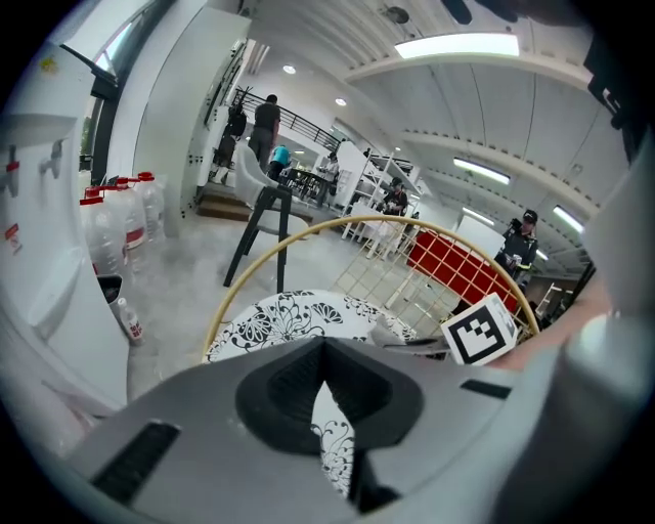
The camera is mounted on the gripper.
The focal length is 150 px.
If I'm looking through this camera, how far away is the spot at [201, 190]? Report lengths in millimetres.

Looks like 1624 millimetres.

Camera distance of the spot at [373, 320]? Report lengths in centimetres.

About 30 centimetres from the camera.

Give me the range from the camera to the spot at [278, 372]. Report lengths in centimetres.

The spot at [278, 372] sits about 6 centimetres away.

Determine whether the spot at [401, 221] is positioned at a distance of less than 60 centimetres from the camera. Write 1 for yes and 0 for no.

1

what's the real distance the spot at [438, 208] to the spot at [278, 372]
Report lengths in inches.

roughly 242 inches

